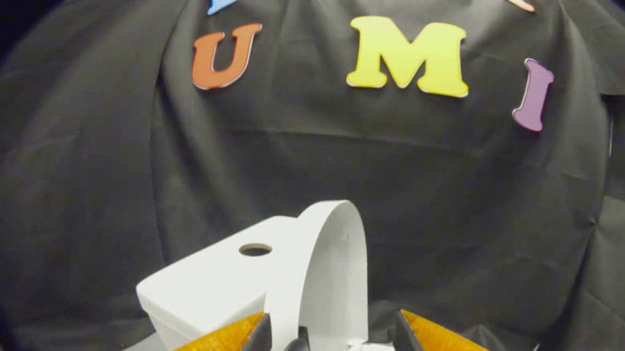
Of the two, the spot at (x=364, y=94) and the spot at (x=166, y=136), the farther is the spot at (x=166, y=136).
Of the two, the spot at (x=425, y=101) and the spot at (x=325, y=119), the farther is the spot at (x=325, y=119).
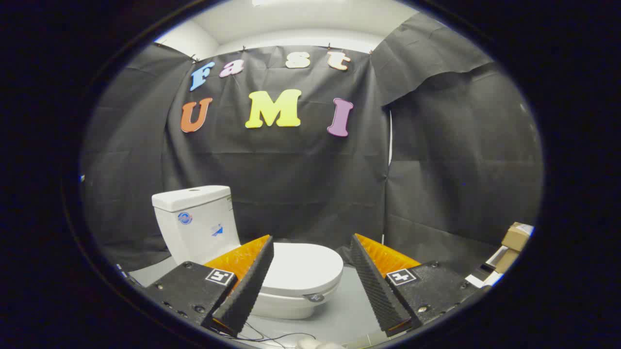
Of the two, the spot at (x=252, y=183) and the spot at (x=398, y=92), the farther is the spot at (x=252, y=183).
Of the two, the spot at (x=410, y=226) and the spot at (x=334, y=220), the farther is the spot at (x=334, y=220).
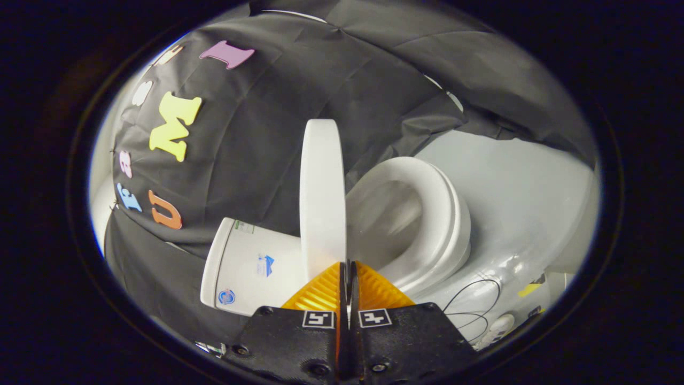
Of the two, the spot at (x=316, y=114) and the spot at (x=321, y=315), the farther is the spot at (x=316, y=114).
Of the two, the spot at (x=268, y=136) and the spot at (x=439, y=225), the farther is the spot at (x=268, y=136).
